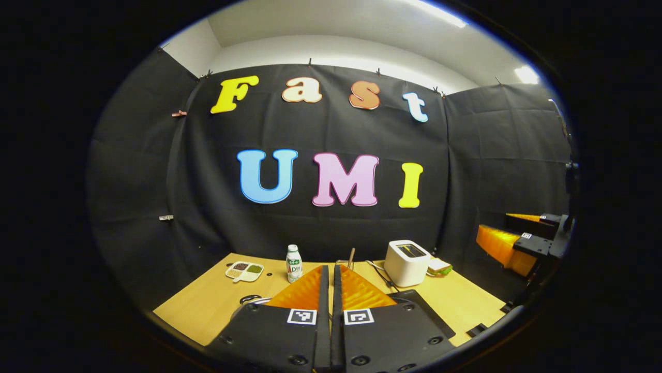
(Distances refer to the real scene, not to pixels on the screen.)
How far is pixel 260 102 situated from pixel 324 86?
1.279 feet

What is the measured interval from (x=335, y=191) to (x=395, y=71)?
1.120 m

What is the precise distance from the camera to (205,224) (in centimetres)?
76.4

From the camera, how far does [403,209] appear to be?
2.937 ft

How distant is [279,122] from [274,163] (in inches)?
10.24

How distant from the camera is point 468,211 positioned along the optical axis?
77.1 cm

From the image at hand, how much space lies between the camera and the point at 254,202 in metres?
0.805

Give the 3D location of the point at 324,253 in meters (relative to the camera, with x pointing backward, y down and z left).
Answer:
(-0.872, 0.411, 0.036)

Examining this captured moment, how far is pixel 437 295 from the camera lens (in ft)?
1.333

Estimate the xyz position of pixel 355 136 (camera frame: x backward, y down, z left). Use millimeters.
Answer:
(-842, -322, -132)

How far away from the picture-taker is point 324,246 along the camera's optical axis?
87.0cm

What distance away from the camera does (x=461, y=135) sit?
2.723ft

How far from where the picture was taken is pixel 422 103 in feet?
2.892

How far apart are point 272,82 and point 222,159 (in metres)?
0.608

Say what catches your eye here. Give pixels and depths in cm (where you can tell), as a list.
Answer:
- cooktop (430, 317)
- sandwich (439, 267): 51.3 cm
